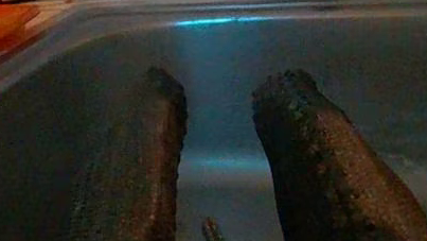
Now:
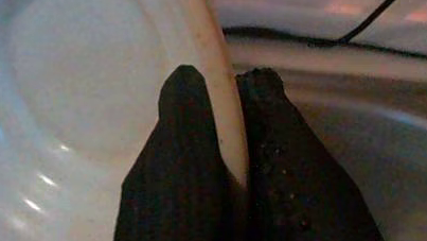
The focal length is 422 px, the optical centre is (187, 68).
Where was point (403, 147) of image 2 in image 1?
out of view
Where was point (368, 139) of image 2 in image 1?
out of view
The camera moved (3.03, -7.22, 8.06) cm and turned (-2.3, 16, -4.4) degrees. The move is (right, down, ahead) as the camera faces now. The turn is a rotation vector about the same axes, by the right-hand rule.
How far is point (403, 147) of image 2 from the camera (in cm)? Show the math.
Match in image 1: out of view, so can't triangulate
Depth: about 31.1 cm
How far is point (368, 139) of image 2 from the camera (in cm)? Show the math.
Match in image 1: out of view, so can't triangulate
Depth: about 32.0 cm
